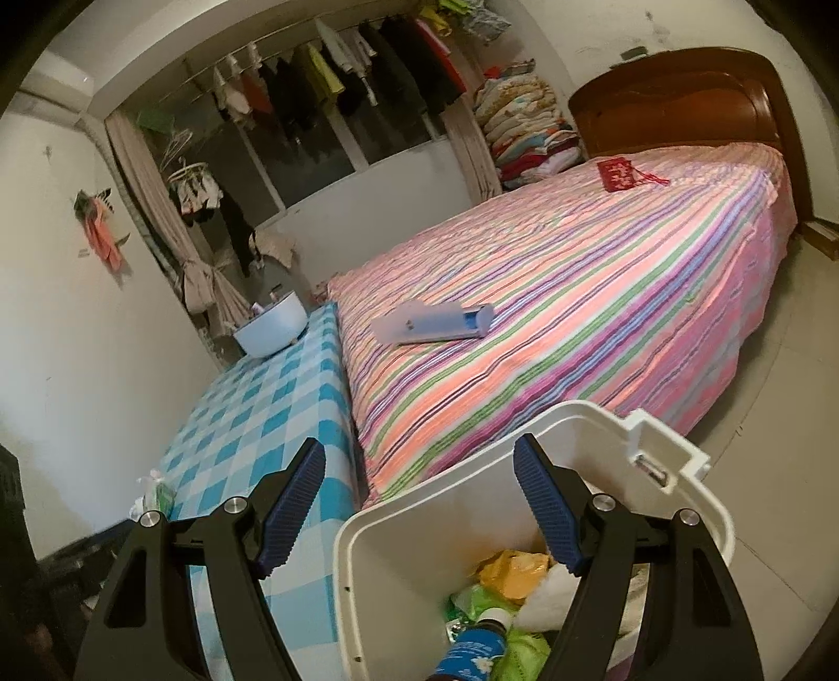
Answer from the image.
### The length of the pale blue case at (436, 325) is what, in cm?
17 cm

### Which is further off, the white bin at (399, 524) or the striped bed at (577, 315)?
The striped bed

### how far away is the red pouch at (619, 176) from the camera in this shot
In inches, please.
27 in

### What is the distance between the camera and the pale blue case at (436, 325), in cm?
38 cm

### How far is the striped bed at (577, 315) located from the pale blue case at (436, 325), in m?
0.17 m

